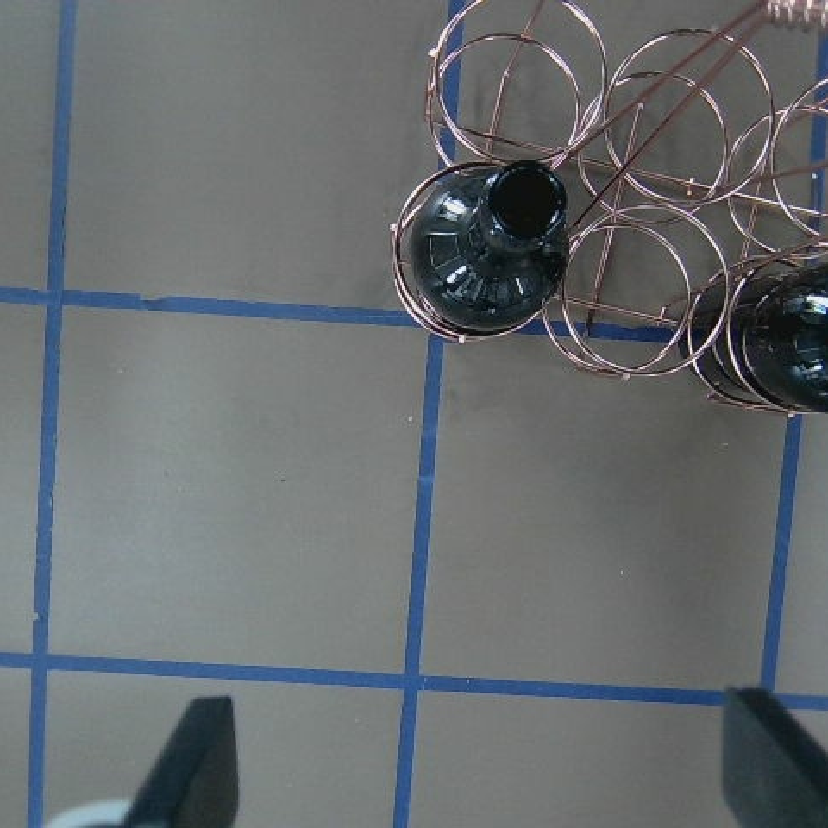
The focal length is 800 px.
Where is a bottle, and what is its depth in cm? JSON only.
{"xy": [489, 237], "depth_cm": 26.7}
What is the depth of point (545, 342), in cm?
51.7
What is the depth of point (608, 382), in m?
0.519
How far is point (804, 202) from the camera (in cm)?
51.5
